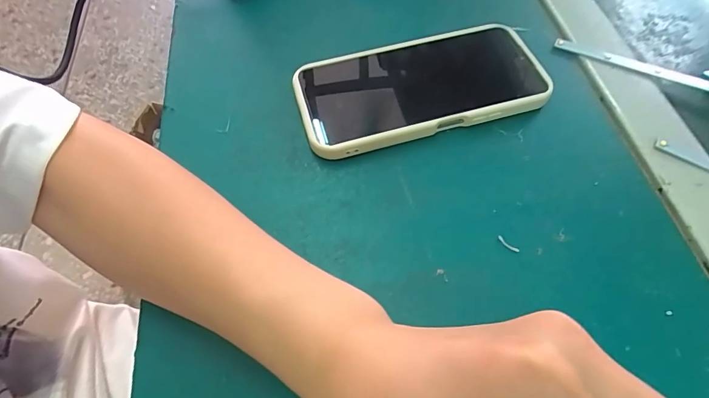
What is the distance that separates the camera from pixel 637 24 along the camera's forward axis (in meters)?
0.33

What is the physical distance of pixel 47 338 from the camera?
0.31 metres

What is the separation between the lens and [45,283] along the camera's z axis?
0.30 meters

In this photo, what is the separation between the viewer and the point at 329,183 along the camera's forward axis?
0.25 meters

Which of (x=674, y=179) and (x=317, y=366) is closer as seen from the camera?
(x=317, y=366)

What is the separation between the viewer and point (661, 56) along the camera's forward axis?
30.7cm

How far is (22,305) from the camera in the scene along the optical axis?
287mm

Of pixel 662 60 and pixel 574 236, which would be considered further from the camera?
pixel 662 60

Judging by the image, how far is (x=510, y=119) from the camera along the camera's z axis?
0.900 ft

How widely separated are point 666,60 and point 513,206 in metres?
0.19

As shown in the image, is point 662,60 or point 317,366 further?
point 662,60

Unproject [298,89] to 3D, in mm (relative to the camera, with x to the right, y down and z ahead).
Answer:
(-38, -76, 284)

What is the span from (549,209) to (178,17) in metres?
0.32

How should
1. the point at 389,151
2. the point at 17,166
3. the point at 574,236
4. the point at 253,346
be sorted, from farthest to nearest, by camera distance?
the point at 389,151 > the point at 574,236 > the point at 17,166 > the point at 253,346

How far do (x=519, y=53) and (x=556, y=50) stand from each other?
4.3 cm

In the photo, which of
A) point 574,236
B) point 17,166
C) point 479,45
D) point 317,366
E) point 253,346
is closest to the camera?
point 317,366

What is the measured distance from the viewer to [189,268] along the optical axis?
17.0cm

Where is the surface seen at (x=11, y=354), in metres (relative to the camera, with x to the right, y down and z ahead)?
(-0.245, 0.111, 0.294)

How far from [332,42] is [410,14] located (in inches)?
2.82

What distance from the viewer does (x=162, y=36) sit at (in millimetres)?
1608

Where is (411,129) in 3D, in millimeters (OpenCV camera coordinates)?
(35, -43, 256)

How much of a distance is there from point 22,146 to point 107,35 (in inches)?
69.94

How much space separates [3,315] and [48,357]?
0.04 metres
